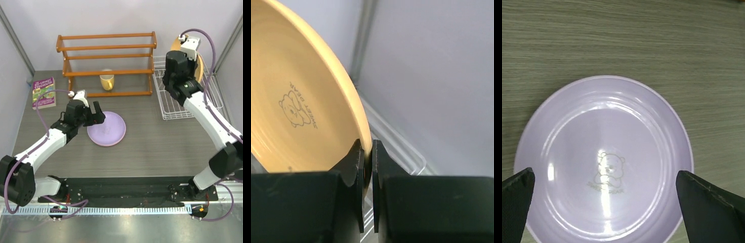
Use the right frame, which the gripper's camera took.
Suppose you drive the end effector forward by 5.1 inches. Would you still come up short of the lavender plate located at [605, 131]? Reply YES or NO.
NO

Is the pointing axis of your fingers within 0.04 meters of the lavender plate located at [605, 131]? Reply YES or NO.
NO

